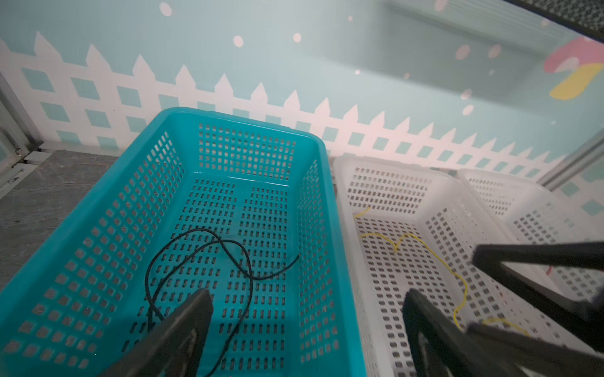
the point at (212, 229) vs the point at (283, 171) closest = the point at (212, 229)
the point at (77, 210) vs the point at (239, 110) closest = the point at (77, 210)
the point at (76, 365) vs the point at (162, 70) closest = the point at (76, 365)
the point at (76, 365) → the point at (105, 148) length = 14.1 in
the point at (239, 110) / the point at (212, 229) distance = 8.0 in
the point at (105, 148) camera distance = 16.0 in
